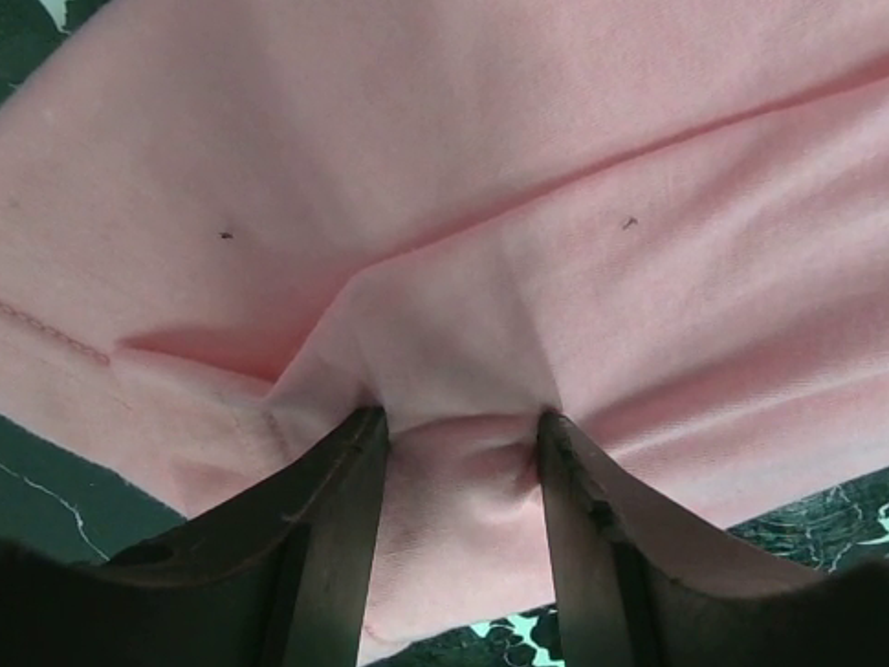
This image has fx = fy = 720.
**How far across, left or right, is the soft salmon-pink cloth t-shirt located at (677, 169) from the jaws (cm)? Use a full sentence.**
The left/right gap between the gripper fingers and the soft salmon-pink cloth t-shirt located at (677, 169) measures 4 centimetres to the right.

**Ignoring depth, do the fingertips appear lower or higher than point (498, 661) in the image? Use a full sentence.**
The fingertips are higher in the image.

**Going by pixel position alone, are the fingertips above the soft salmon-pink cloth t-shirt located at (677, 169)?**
No.

